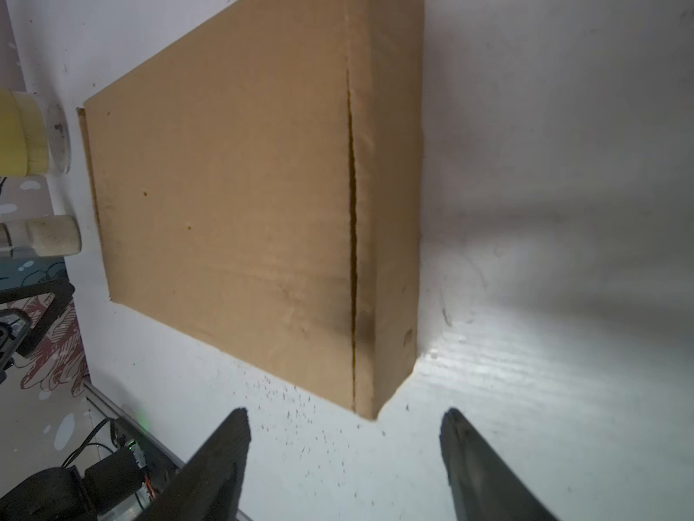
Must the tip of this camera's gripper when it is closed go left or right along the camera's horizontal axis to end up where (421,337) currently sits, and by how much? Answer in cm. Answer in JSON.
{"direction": "right", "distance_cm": 4.0}

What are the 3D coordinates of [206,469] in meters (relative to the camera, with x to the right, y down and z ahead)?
(-0.033, 0.046, 0.069)

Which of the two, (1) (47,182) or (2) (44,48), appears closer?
(2) (44,48)

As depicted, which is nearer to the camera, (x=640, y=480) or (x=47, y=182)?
(x=640, y=480)

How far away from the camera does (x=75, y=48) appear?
13.94 inches

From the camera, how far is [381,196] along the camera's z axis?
0.107m

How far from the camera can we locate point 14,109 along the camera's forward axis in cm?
37.9

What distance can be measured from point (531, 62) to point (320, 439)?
0.775 feet

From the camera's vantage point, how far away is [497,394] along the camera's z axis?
0.137m

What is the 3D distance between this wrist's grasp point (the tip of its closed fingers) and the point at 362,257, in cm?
5.2

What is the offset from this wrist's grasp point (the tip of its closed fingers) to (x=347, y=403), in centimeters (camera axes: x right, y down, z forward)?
(0.1, 0.6, 2.7)

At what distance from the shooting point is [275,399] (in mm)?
240

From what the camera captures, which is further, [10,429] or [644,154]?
[10,429]

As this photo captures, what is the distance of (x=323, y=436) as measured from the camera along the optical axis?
21.3cm

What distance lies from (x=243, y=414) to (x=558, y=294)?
0.123m

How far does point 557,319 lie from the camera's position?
11.8 centimetres

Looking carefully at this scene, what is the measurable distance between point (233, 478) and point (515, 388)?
0.118 meters

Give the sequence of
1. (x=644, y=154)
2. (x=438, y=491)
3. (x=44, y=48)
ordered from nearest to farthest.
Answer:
(x=644, y=154)
(x=438, y=491)
(x=44, y=48)

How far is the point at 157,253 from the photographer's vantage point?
0.200 m

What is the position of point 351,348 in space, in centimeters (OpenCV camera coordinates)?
(0.2, 3.2, 11.6)

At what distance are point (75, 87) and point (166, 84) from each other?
1.156 ft

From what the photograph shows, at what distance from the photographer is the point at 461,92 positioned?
0.403 feet

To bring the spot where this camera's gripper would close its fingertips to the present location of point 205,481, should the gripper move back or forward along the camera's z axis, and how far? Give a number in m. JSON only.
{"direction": "back", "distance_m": 0.028}

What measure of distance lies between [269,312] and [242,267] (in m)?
0.026

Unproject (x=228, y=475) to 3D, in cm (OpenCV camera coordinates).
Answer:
(-3.2, 5.4, 8.0)

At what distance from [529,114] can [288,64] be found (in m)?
0.094

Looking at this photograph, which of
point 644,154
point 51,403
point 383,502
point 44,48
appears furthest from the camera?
point 51,403
